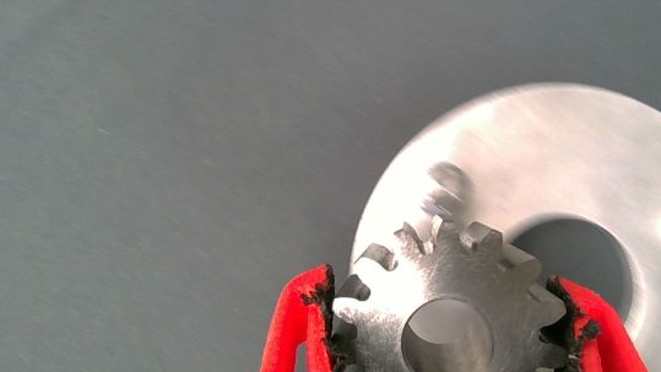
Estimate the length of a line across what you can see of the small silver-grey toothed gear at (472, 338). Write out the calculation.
Actual span: about 3.1 cm
Opposite edges: (355, 338), (540, 338)
Span in pixels = 540 - 355 = 185 px
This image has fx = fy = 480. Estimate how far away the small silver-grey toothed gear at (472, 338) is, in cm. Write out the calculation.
Depth = focal length * actual span / span in pixels = 480 * 3.1 / 185 = 8.0 cm
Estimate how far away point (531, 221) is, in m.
0.15
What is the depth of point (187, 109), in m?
0.16
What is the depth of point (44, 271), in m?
0.16
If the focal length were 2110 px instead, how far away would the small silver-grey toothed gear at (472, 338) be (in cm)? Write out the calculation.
Depth = focal length * actual span / span in pixels = 2110 * 3.1 / 185 = 35.4 cm
